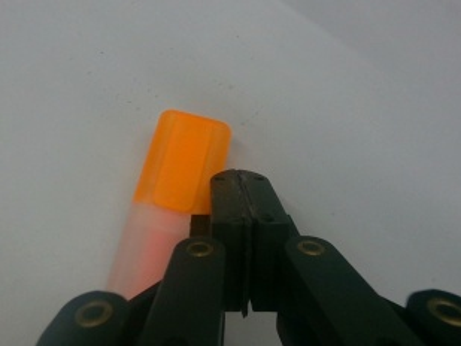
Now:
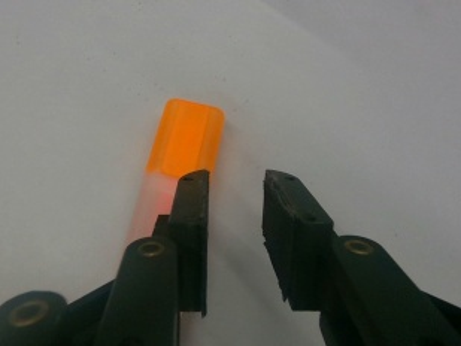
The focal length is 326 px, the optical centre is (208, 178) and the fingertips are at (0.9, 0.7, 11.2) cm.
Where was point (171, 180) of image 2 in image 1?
[165, 213]
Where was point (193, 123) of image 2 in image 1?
[193, 140]
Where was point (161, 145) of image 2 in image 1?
[153, 168]
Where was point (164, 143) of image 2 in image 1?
[157, 166]
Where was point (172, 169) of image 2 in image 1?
[165, 198]
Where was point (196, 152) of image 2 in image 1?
[196, 178]
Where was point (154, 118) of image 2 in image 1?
[146, 132]
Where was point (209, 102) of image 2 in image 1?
[213, 114]
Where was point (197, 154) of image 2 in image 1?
[198, 179]
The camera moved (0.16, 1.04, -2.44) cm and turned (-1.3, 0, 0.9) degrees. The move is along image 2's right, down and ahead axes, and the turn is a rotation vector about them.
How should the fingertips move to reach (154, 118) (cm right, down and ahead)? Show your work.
Same point in image 1: (146, 132)
Lens distortion: small
Corrected for the turn = (146, 132) rotated by (1.3, 0, -0.9) degrees = (145, 125)
Disparity in x = 145 - 154 = -9 px, too small to triangulate
Estimated depth ≈ 14.7 cm
Right of the camera = (x - centre x) · depth / focal length = (154 - 208) · 14.7 / 326 = -2.4 cm
Down from the camera = (y - centre y) · depth / focal length = (118 - 178) · 14.7 / 326 = -2.7 cm
Offset = (right, down, depth) - fingertips = (-2.4, -2.7, 14.7) - (0.9, 0.7, 11.2) = (-3.3, -3.4, 3.5) cm
Between the fingers? no
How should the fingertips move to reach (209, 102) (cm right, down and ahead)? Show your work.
Same point in image 1: (213, 114)
Lens distortion: small
Corrected for the turn = (213, 114) rotated by (1.3, 0, -0.9) degrees = (212, 106)
Disparity in y = 106 - 102 = 4 px, too small to triangulate
Estimated depth ≈ 15.3 cm
Right of the camera = (x - centre x) · depth / focal length = (209 - 208) · 15.3 / 326 = 0.0 cm
Down from the camera = (y - centre y) · depth / focal length = (102 - 178) · 15.3 / 326 = -3.6 cm
Offset = (right, down, depth) - fingertips = (0.0, -3.6, 15.3) - (0.9, 0.7, 11.2) = (-0.9, -4.3, 4.1) cm
Between the fingers? no
